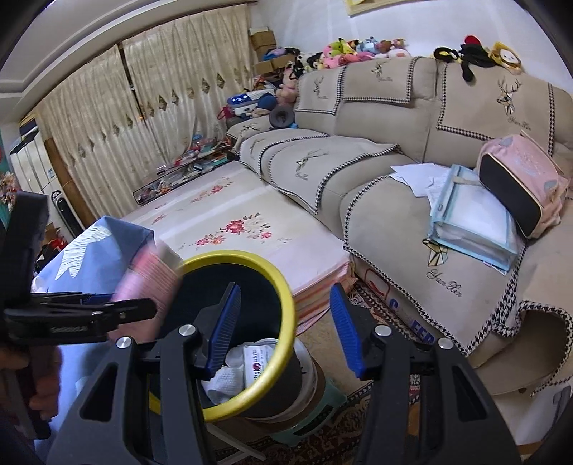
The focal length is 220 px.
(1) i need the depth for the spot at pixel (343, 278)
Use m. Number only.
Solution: 0.884
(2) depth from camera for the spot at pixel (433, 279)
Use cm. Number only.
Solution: 45.1
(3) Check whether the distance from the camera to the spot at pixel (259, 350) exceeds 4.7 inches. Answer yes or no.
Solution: yes
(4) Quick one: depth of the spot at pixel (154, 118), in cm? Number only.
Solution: 207.5
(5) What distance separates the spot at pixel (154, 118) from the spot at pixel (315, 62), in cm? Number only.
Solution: 194.9
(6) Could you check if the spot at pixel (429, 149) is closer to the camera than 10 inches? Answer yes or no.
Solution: no
